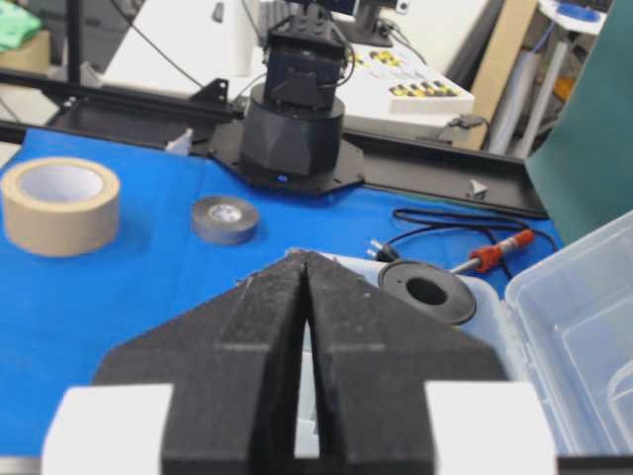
Tell me how far into the scene the point at (x=478, y=387) sits, measured from the camera. (in inches) Reply in plain English.

The depth is 3.1 inches.

Estimate depth: the point at (x=339, y=329). (in inches) Reply in plain English.

About 3.9 inches from the camera.

Could you estimate how far the point at (x=220, y=375) is from the camera (inches)? Reply in plain English.

I'd estimate 3.2 inches.

More than 5 inches between the camera and the point at (x=349, y=423)?

Nope.

what is distance of the point at (x=413, y=420) to the camera
(in inches) Reply in plain English.

It's roughly 3.0 inches from the lens.

Measured from the camera, is the point at (x=455, y=393) farther than the point at (x=248, y=300)?

Nope.

